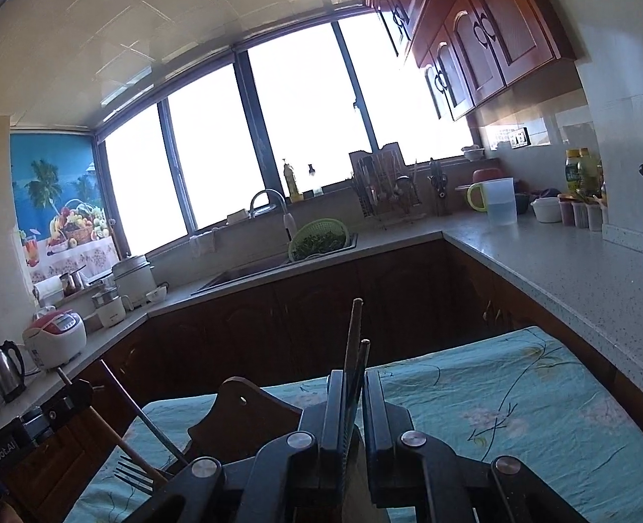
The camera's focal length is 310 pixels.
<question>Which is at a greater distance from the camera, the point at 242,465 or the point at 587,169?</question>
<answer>the point at 587,169</answer>
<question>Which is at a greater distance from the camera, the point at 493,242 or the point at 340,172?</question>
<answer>the point at 340,172</answer>
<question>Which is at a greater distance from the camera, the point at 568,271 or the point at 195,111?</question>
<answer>the point at 195,111</answer>
